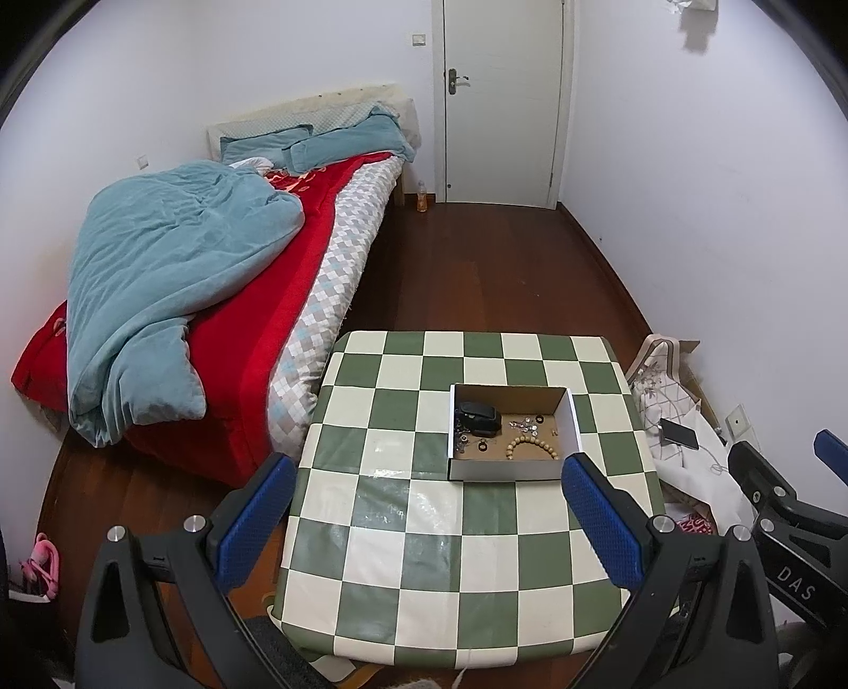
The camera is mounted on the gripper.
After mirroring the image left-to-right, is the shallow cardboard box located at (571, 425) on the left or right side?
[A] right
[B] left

[B] left

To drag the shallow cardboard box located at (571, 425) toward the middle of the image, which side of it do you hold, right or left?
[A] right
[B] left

[B] left

